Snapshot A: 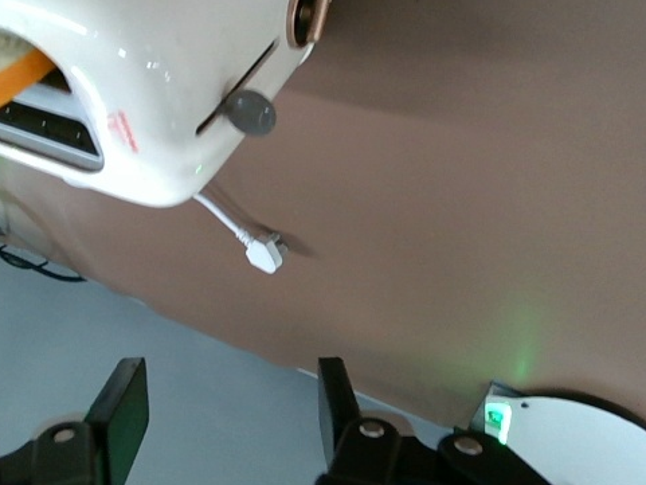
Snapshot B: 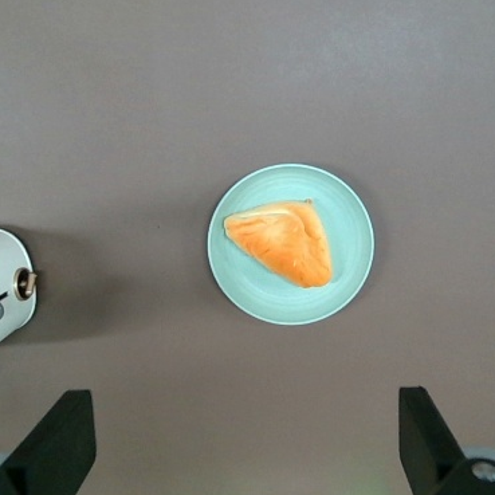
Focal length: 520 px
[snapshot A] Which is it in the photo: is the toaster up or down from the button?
up

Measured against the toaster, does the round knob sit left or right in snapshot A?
right

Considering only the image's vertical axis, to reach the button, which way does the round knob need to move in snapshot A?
down

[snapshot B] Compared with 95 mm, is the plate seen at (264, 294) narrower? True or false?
false

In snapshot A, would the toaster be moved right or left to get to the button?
right

